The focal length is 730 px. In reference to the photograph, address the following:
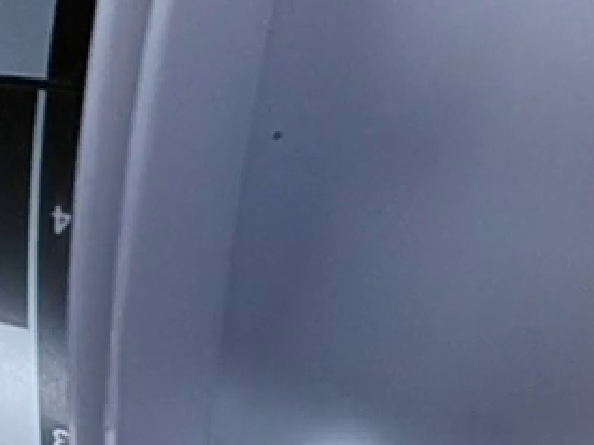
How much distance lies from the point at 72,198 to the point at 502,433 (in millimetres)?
67

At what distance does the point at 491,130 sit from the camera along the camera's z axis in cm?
9.0

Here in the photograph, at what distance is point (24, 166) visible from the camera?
3.50 inches

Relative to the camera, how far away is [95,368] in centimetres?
6.6

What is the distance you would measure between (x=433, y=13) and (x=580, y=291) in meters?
0.041

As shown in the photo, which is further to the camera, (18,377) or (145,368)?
(18,377)

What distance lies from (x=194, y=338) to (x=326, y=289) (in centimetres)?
1.9

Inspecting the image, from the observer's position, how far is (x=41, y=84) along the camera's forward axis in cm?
8.6

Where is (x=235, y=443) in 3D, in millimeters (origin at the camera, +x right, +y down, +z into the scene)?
(-10, 32, 104)

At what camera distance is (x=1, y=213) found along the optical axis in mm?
91

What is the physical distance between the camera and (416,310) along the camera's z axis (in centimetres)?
9.6

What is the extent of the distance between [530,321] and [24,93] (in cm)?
7.2

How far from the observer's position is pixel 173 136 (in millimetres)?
67

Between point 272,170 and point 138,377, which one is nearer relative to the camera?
point 138,377

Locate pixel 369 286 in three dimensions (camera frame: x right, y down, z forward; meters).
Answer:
(0.010, 0.009, 0.096)

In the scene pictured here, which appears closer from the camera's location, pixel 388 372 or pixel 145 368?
pixel 145 368

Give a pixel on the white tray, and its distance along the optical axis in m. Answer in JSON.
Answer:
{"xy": [536, 181], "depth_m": 0.090}

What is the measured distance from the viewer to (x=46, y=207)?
9.0cm
